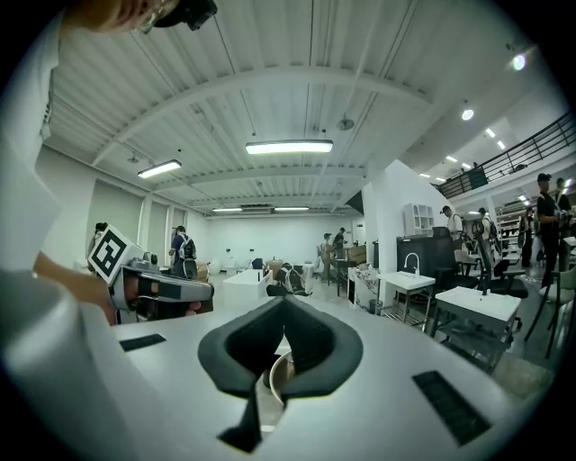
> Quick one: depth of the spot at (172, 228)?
From the viewpoint of this photo, the spot at (172, 228) is 13.6 feet away.
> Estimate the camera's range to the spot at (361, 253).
In this image, the depth of the spot at (361, 253) is roughly 10.9 feet.
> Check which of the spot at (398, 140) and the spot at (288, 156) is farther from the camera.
Of the two, the spot at (398, 140) and the spot at (288, 156), the farther is the spot at (288, 156).
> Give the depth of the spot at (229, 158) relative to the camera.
The depth of the spot at (229, 158) is 7.7 feet.
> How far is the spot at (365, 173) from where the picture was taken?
In this image, the depth of the spot at (365, 173) is roughly 8.6 feet.
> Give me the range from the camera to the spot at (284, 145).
The distance between the lens and the spot at (284, 145) is 5.5 feet.
